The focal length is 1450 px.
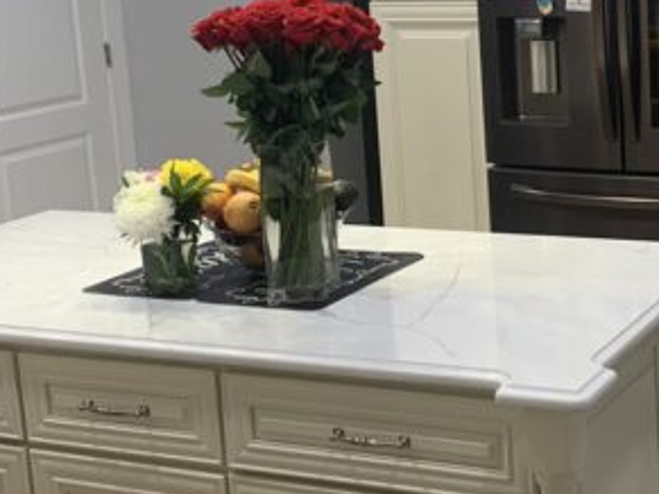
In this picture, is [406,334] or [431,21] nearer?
[406,334]

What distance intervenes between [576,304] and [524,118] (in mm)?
1626

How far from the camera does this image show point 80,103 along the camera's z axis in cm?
559

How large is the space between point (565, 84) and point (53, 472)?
1.87m

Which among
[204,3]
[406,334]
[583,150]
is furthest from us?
[204,3]

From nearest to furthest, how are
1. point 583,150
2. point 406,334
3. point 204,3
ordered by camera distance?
1. point 406,334
2. point 583,150
3. point 204,3

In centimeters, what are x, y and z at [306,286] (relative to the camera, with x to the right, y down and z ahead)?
(-4, 7, 270)

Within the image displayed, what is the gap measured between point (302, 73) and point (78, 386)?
0.69m

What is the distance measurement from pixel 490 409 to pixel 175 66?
355 cm

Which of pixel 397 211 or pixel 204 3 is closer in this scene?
pixel 397 211

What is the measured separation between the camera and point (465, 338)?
2380mm

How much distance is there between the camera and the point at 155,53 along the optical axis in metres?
5.61

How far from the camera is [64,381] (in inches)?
106

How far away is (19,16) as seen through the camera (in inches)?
210

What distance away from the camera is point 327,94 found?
8.48ft

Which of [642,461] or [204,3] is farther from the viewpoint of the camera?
[204,3]

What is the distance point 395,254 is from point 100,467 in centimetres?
72

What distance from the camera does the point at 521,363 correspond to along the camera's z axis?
223 cm

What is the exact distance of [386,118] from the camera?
4.44m

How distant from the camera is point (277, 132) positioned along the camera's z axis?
257 cm

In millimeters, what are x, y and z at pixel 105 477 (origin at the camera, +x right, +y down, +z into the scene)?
(-395, 411, 2703)

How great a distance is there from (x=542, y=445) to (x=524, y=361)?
0.14 m

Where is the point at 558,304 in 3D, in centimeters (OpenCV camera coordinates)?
(40, 10, 254)
